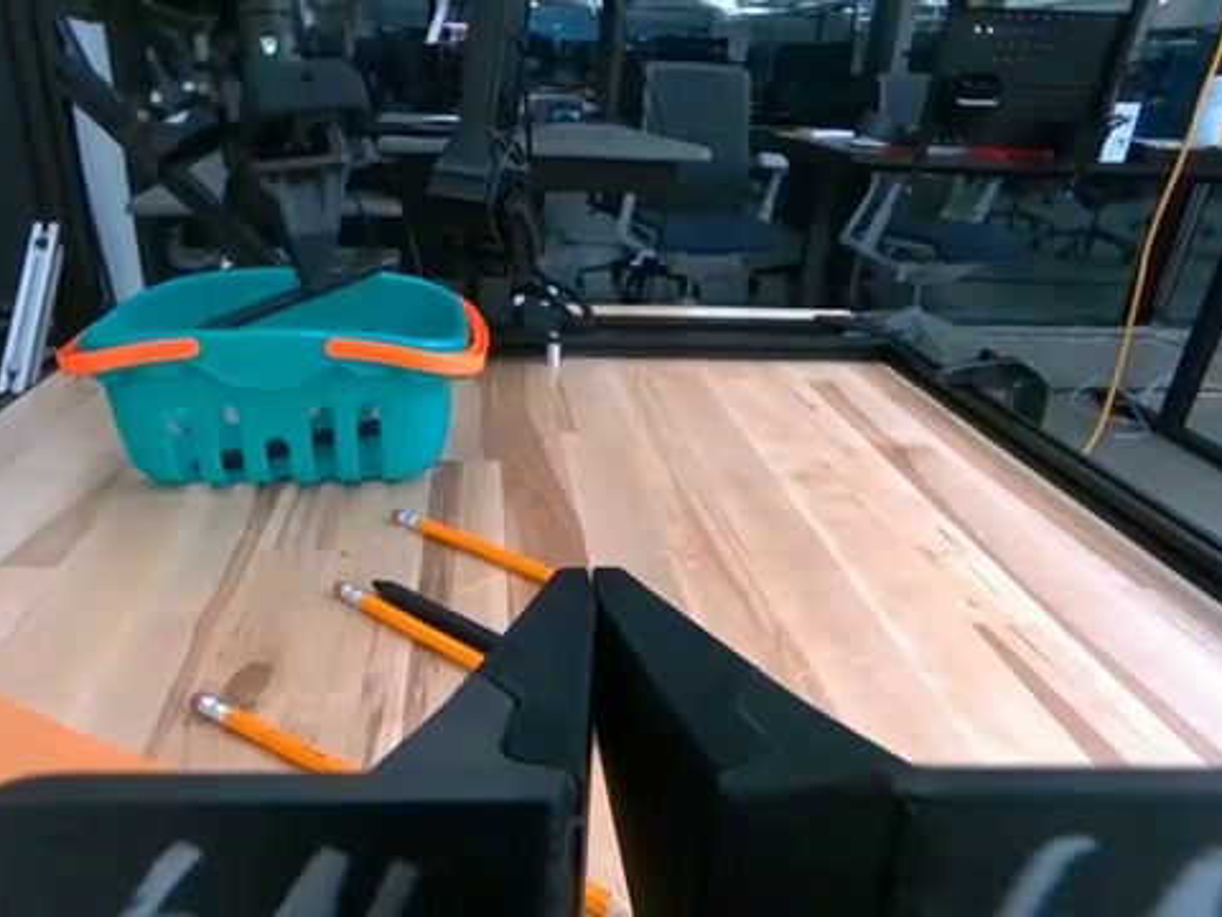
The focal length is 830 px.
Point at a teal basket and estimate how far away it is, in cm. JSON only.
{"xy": [304, 396], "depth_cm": 45.9}
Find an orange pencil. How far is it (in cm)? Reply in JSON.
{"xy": [355, 594], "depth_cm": 39.9}
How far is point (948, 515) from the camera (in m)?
0.496
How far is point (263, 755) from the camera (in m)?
0.307
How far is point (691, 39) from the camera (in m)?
3.467
